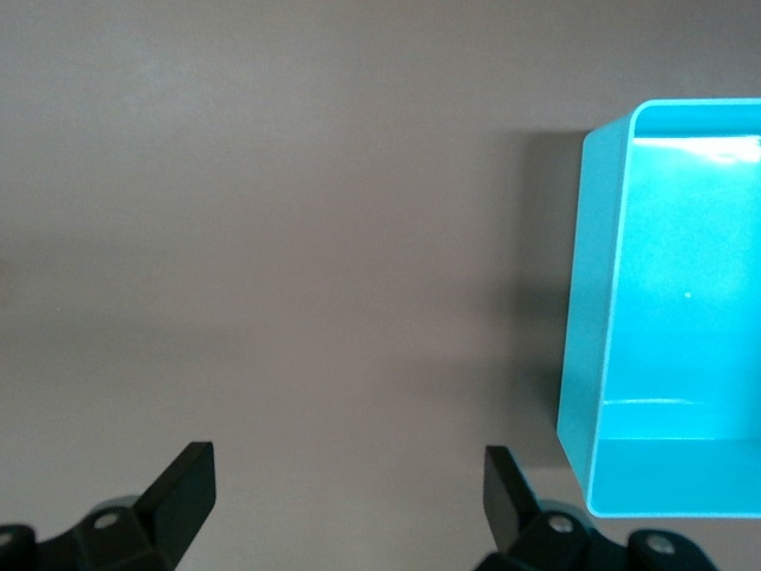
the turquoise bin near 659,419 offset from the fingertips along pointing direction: 286 millimetres
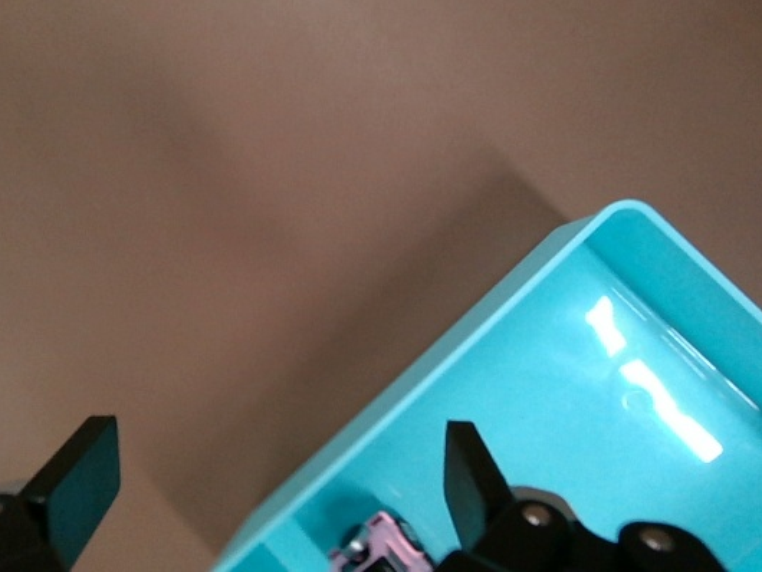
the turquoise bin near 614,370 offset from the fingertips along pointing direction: 180 millimetres
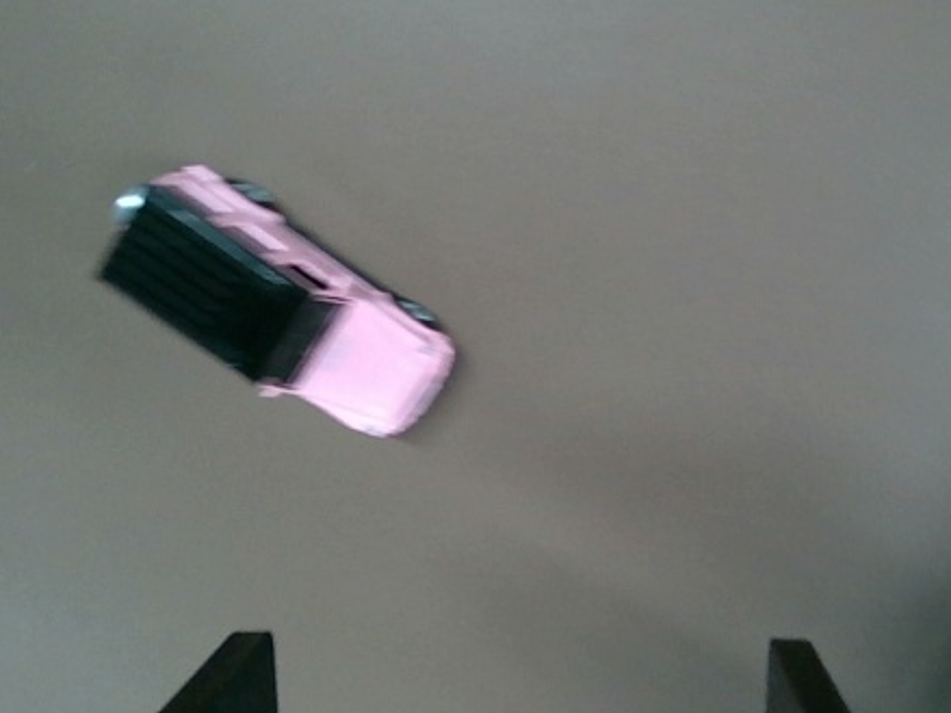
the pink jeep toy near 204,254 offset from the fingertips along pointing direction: 130 millimetres
